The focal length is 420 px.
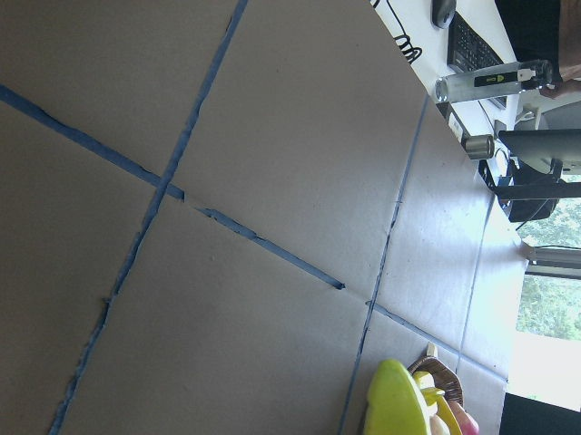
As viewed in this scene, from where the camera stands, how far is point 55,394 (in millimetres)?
318

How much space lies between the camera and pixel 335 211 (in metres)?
0.570

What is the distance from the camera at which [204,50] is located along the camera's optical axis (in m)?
0.408

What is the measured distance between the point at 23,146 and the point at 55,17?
100mm

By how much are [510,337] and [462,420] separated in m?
0.559

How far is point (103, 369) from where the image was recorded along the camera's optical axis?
344mm

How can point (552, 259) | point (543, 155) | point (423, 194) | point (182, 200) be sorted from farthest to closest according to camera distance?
point (552, 259)
point (543, 155)
point (423, 194)
point (182, 200)

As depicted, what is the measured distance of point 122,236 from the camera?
1.156 ft

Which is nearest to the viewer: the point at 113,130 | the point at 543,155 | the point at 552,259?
the point at 113,130

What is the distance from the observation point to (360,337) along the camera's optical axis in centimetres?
62.5

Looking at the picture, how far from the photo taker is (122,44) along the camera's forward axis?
34.8 centimetres

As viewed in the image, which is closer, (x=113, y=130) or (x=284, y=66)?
(x=113, y=130)

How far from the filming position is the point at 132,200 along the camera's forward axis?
1.175 ft

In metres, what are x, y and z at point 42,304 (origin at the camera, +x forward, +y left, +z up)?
(0.309, 0.183, -0.062)

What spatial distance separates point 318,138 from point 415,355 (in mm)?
452

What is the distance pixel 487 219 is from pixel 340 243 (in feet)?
1.993

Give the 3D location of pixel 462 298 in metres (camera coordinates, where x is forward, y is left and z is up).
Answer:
(0.916, -0.372, -0.171)

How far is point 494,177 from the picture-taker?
128.4cm

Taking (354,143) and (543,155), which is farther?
(543,155)

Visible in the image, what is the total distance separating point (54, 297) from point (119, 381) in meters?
0.093

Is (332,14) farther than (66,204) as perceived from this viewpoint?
Yes

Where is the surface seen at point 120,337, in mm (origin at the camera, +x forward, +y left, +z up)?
(354, 143, -99)

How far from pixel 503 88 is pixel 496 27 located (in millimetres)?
514
